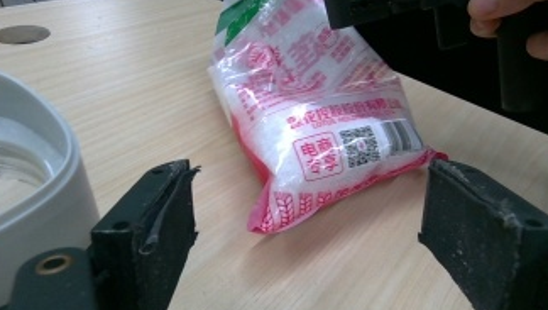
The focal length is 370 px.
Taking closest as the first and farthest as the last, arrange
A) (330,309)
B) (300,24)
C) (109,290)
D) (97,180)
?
(109,290) → (330,309) → (97,180) → (300,24)

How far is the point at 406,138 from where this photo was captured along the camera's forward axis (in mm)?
227

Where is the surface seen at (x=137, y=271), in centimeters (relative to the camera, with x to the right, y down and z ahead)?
(-2.5, 2.1, 6.8)

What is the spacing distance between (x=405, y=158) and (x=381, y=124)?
0.026 metres

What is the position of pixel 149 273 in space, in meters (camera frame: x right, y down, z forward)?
(-0.024, 0.023, 0.070)

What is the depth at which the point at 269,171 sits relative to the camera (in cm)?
20.1

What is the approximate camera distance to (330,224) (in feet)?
0.724

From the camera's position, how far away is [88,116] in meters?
0.276

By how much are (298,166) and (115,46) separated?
0.893 feet

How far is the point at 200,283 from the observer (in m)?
0.180

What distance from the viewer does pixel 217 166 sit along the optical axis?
9.80 inches

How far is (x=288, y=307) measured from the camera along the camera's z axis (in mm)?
176

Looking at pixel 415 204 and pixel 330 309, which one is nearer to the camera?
pixel 330 309

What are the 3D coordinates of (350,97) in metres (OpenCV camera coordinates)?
(0.050, -0.037, 0.236)

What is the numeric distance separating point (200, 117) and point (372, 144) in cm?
14.2

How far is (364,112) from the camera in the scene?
0.742ft

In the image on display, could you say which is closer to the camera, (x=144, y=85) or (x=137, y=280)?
(x=137, y=280)

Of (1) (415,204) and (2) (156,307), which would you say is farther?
(1) (415,204)

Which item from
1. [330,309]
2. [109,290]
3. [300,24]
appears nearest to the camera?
[109,290]

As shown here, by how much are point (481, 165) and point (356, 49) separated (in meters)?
0.136

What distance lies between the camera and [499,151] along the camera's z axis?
0.309 meters

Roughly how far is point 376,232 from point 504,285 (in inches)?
6.08

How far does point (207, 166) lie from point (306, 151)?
79 millimetres
